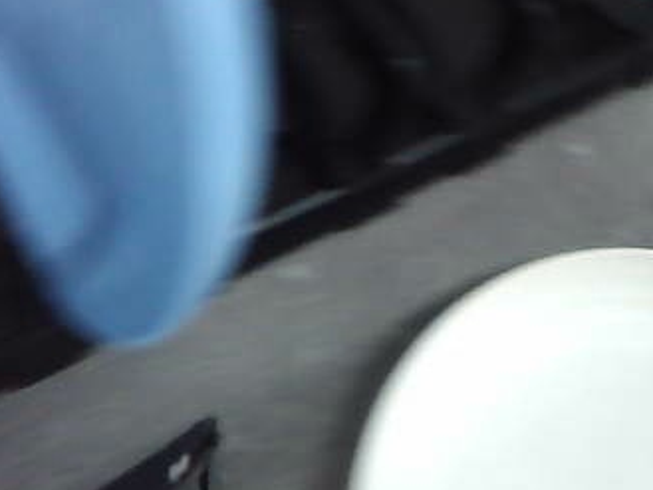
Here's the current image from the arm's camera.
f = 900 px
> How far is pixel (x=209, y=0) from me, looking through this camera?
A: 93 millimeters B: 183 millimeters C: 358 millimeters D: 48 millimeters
B
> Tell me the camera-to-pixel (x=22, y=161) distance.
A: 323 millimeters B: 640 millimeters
A
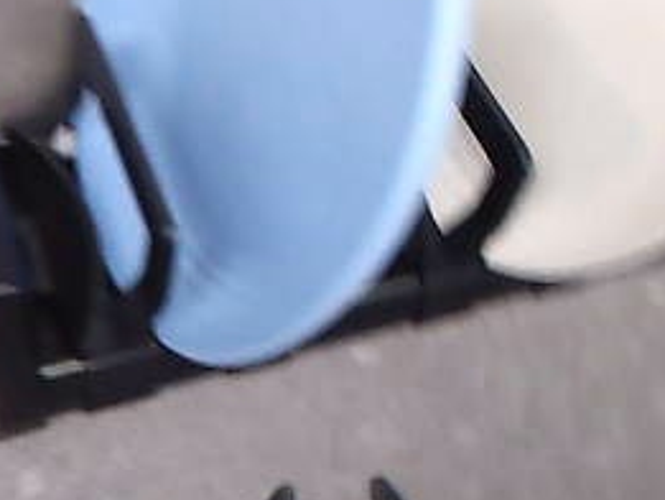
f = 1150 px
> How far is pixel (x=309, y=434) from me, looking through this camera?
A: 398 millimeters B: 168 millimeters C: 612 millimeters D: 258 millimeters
A
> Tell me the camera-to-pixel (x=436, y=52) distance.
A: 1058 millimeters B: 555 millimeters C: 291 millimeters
C
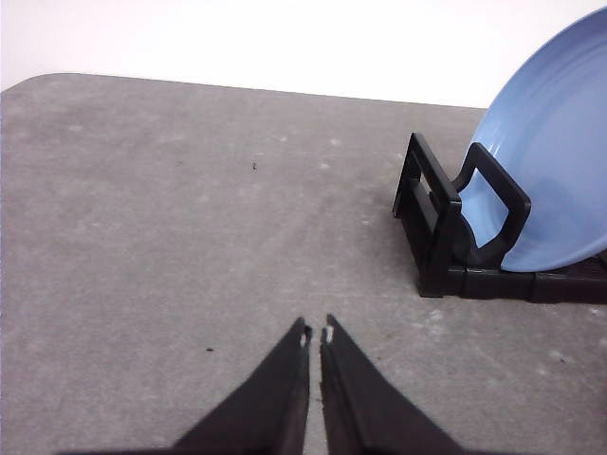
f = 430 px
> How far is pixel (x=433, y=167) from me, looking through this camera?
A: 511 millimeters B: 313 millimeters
B
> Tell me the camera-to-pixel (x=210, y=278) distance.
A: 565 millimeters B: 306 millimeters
B
